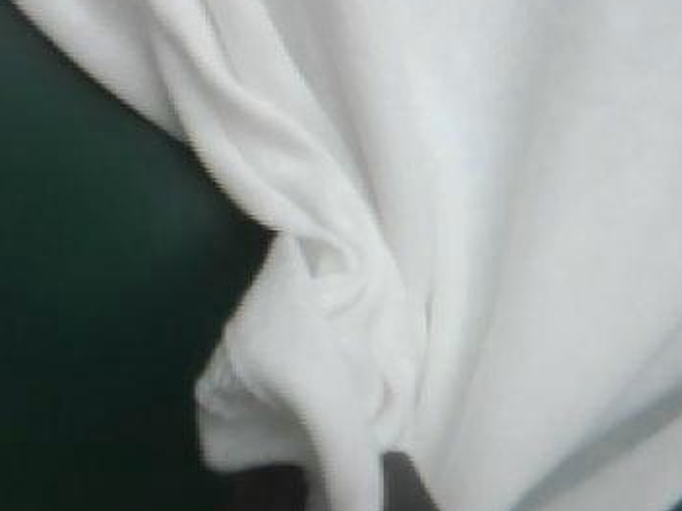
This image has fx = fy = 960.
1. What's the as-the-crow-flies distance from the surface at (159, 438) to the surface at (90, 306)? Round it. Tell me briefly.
1 inch or so.
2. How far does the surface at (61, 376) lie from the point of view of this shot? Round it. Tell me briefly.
It's about 5 inches away.
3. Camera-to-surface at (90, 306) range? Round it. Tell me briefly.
About 5 inches from the camera.
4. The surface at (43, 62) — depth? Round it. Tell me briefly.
Roughly 5 inches.
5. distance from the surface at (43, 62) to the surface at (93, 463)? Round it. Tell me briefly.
2 inches or so.
